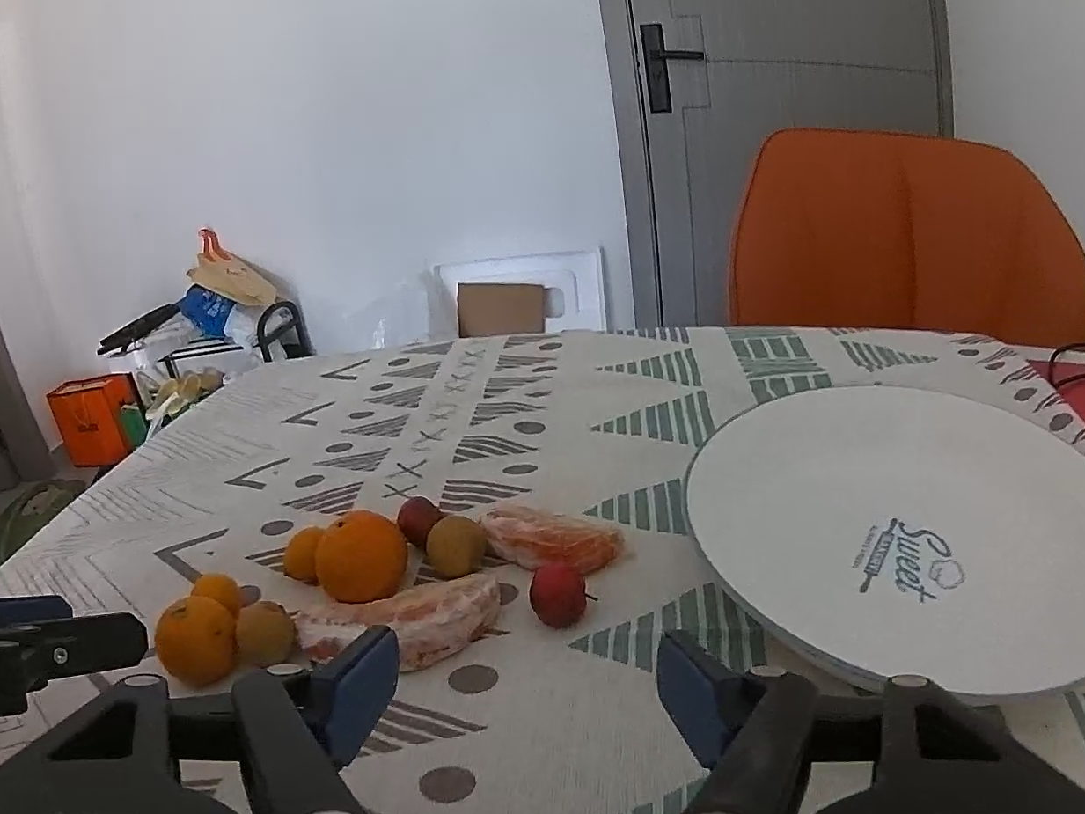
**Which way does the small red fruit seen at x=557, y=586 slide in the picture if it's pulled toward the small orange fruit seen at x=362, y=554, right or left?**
left

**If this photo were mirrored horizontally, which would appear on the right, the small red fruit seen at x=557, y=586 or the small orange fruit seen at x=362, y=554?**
the small orange fruit

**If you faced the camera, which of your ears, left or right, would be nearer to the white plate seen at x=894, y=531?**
left

